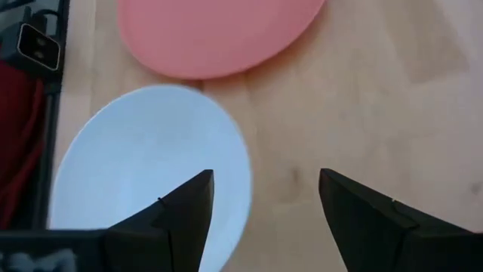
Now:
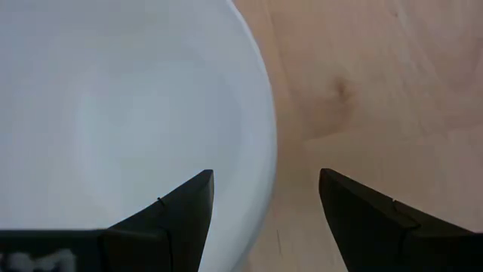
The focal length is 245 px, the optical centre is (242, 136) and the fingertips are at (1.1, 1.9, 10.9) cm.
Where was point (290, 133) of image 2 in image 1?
[263, 199]
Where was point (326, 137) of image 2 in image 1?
[286, 203]
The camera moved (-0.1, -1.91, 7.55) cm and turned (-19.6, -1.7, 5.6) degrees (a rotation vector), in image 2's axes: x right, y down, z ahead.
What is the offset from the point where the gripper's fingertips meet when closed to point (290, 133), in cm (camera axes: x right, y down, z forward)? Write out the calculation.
In image 1: (263, 199)
Lens distortion: small
With the camera's turn undone = (263, 199) rotated by (19.6, 1.7, -5.6) degrees = (272, 111)
Shift in y = 111 - 133 = -22 px
Pixels from centre = 111 - 136 = -25 px
Depth = (focal length * move down - pixels from centre * move ahead) / shift = (245 * (-1.91) - (-25) * 7.55) / (-22) = (-467.95 - (-188.75)) / (-22) = -279.2 / (-22) = 12.7 cm
Right of the camera = (x - centre x) * depth / focal length = (290 - 242) * 12.7 / 245 = 2.5 cm
Down from the camera = (y - centre y) * depth / focal length = (133 - 136) * 12.7 / 245 = -0.2 cm
Offset = (right, down, depth) - fingertips = (2.5, -0.2, 12.7) - (1.1, 1.9, 10.9) = (1.4, -2.1, 1.8) cm
Between the fingers? no
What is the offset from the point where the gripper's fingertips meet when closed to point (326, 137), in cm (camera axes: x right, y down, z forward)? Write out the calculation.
In image 1: (286, 203)
Lens distortion: small
With the camera's turn undone = (286, 203) rotated by (19.6, 1.7, -5.6) degrees = (294, 113)
Shift in x = 294 - 326 = -32 px
Pixels from centre = 294 - 242 = 52 px
Depth = (focal length * move right - pixels from centre * move ahead) / shift = (245 * (-0.1) - 52 * 7.55) / (-32) = (-24.5 - 392.6) / (-32) = -417.1 / (-32) = 13.0 cm
Right of the camera = (x - centre x) * depth / focal length = (326 - 242) * 13.0 / 245 = 4.5 cm
Down from the camera = (y - centre y) * depth / focal length = (137 - 136) * 13.0 / 245 = 0.1 cm
Offset = (right, down, depth) - fingertips = (4.5, 0.1, 13.0) - (1.1, 1.9, 10.9) = (3.4, -1.8, 2.1) cm
Between the fingers? no
